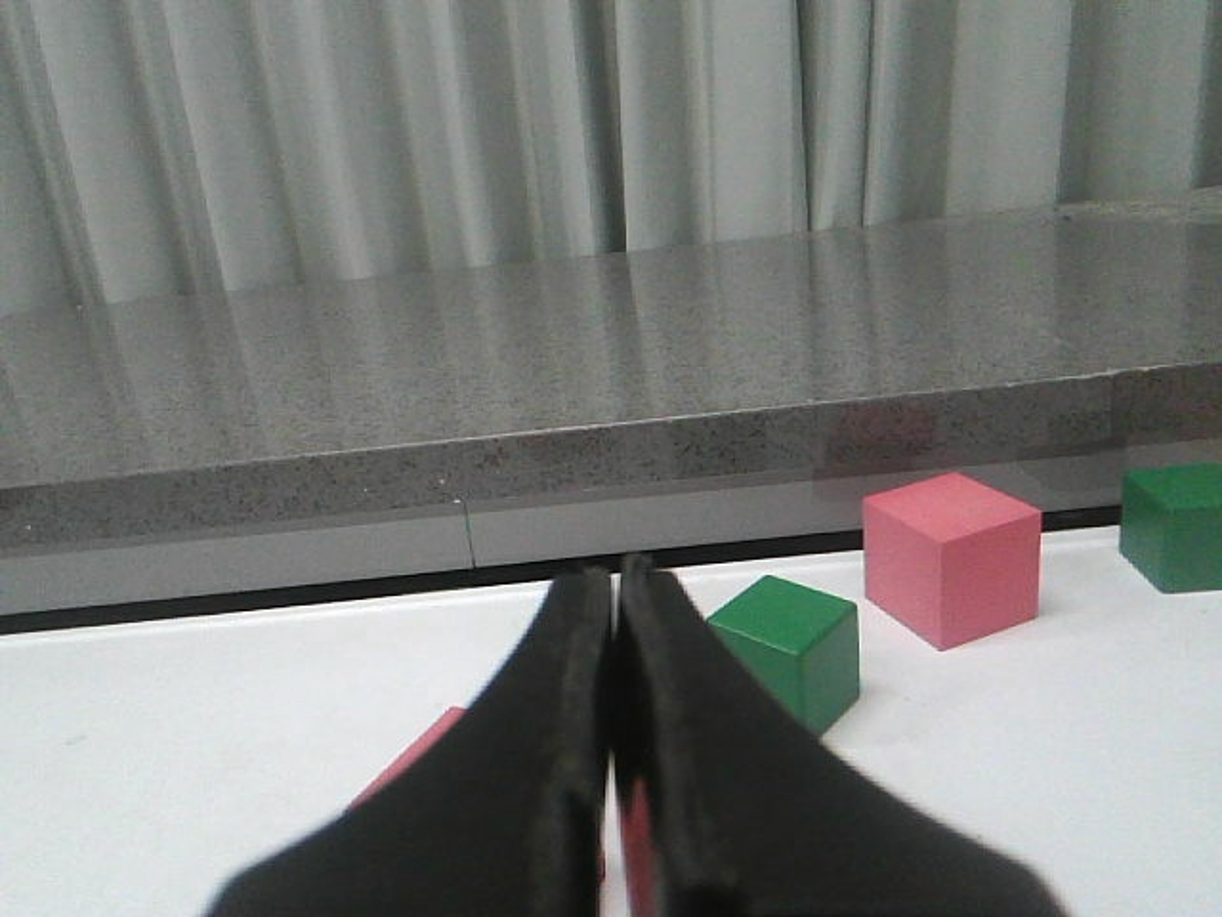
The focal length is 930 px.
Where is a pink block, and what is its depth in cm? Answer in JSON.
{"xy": [951, 543], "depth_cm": 44.8}
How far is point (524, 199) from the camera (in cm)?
117.5
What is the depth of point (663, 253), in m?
1.131
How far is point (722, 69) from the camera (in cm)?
109.5
